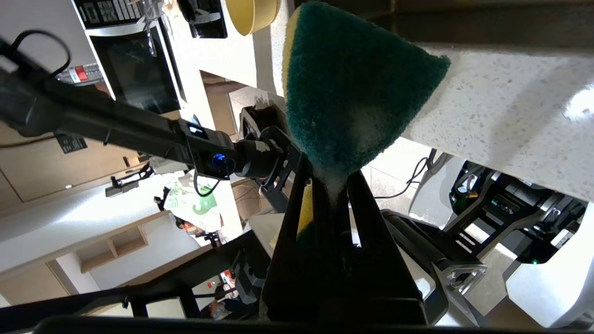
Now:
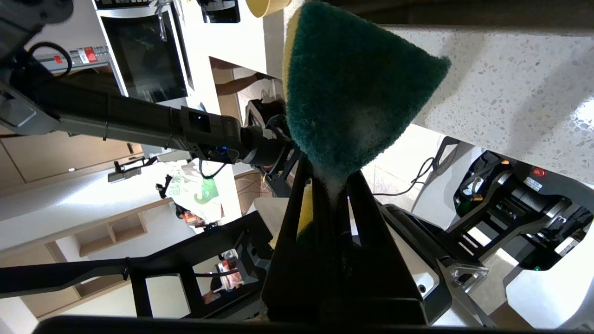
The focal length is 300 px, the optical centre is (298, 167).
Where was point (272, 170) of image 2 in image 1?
[267, 182]
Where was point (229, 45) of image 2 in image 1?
[218, 59]
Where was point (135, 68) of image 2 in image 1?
[126, 82]
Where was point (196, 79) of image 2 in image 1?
[187, 91]
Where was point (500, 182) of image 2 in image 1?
[493, 178]
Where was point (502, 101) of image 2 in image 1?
[480, 115]
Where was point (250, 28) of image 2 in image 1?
[238, 43]
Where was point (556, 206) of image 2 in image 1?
[549, 200]
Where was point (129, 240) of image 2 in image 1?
[130, 254]
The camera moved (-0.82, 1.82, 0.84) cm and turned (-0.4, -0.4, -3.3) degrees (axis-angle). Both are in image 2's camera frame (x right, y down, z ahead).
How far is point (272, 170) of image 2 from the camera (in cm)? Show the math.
Same point in image 1: (267, 182)
Lens distortion: small
With the camera's turn undone = (267, 182) rotated by (0.4, 0.4, 3.3) degrees = (268, 178)
Shift in y = 178 − 170 = 8 px, too small to triangulate
Depth by eye ≈ 68.5 cm
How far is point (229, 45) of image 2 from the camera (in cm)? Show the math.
Same point in image 1: (218, 59)
Lens distortion: small
With the camera's turn undone = (218, 59) rotated by (0.4, 0.4, 3.3) degrees = (226, 52)
Shift in y = 52 − 45 = 7 px, too small to triangulate
Depth by eye ≈ 81.0 cm
